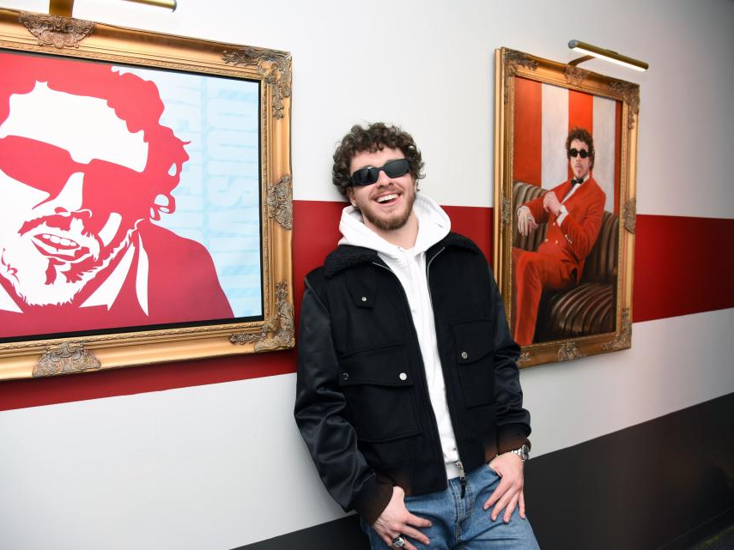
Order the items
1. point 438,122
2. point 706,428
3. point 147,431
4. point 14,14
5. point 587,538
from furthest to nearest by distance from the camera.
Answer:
1. point 706,428
2. point 587,538
3. point 438,122
4. point 147,431
5. point 14,14

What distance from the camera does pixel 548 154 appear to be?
198 centimetres

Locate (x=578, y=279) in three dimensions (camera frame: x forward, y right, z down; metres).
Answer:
(2.11, 0.87, 0.02)

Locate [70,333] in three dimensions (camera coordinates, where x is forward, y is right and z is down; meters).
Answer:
(1.25, -0.71, 0.14)

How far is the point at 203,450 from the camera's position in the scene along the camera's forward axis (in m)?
1.43

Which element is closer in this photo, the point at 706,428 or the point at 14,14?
the point at 14,14

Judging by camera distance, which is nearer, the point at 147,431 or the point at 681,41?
the point at 147,431

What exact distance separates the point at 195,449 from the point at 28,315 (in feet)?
1.76

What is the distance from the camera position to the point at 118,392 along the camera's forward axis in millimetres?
1325

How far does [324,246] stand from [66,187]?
69 centimetres

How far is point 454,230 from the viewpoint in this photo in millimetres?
1808

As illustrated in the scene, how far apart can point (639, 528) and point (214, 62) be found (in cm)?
273

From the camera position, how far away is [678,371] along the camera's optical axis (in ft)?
8.57

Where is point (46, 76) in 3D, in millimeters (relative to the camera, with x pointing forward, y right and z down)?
(1193, -731, -453)

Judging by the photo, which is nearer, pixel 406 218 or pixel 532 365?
pixel 406 218

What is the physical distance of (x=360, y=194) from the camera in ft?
4.92

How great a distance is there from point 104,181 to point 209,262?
1.04 ft

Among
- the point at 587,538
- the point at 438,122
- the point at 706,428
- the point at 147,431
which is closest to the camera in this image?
the point at 147,431

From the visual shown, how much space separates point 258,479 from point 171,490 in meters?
0.24

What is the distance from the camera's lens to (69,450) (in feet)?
4.20

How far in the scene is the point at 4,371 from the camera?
1185mm

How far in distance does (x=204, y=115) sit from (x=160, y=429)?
2.75 ft

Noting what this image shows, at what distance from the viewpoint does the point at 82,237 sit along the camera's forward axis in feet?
4.08
